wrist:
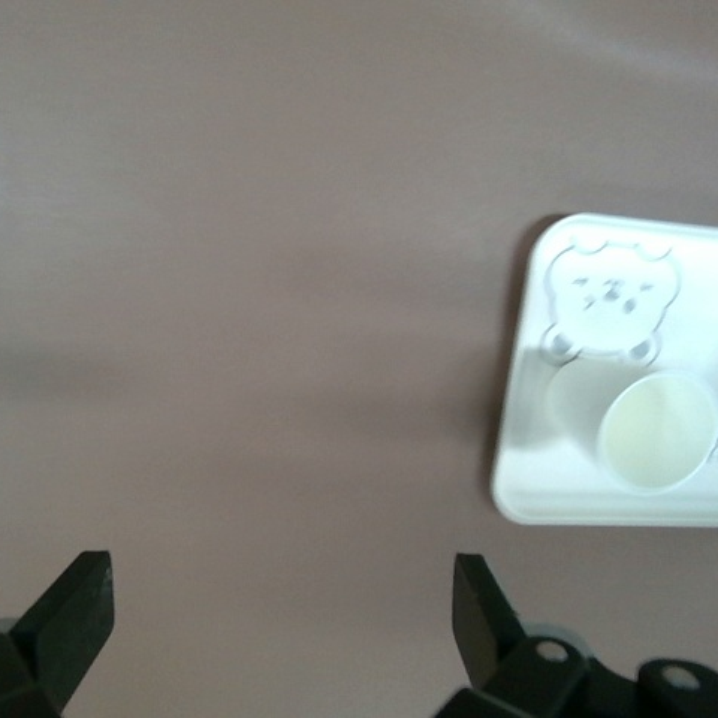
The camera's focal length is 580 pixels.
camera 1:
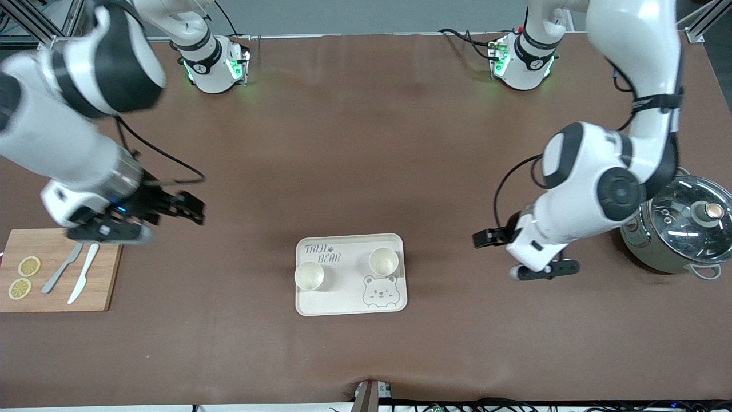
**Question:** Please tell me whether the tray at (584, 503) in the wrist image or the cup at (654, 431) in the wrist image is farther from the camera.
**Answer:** The tray

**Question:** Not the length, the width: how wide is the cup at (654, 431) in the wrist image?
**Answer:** About 9.6 cm

